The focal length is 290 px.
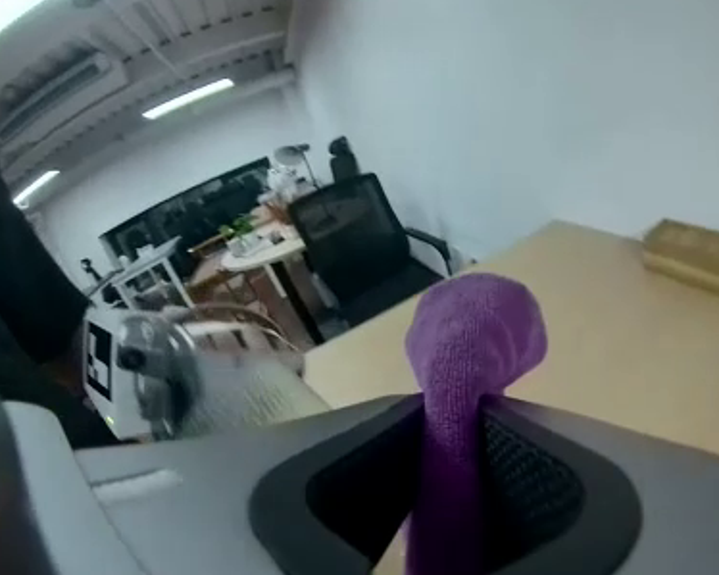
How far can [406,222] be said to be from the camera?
2.118 metres

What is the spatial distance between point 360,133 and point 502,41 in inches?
66.97

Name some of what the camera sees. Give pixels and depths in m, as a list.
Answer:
- cloth [470,347]: 0.104 m

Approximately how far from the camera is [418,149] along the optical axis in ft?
4.740

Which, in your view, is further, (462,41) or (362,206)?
(362,206)

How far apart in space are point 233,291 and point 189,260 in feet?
6.151

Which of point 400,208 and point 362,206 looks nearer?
point 362,206

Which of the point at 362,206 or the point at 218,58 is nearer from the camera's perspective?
the point at 362,206

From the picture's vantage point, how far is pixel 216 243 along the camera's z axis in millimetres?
2436

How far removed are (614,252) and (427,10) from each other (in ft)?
3.664

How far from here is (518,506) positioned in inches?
2.86

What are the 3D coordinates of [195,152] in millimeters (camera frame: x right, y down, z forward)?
(-2683, -1978, 4306)

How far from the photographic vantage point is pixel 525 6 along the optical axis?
47.1cm

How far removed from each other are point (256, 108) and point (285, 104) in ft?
1.477

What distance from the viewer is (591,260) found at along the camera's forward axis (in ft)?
1.793

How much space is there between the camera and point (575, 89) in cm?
48.5

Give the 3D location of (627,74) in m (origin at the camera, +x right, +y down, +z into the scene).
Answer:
(0.538, -0.463, 0.341)

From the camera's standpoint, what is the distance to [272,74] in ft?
12.141
